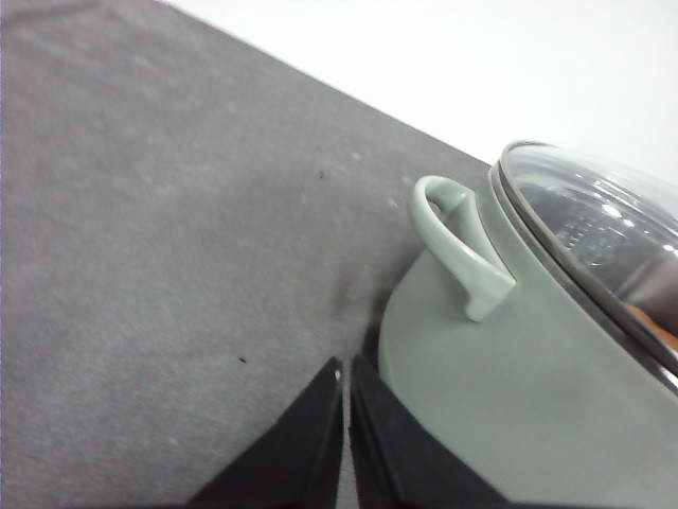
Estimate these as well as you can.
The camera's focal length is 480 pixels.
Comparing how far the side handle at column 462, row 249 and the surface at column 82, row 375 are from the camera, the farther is the surface at column 82, row 375.
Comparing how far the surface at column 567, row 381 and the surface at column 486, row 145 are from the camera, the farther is the surface at column 486, row 145.
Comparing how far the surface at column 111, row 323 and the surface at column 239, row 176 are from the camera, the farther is the surface at column 239, row 176.
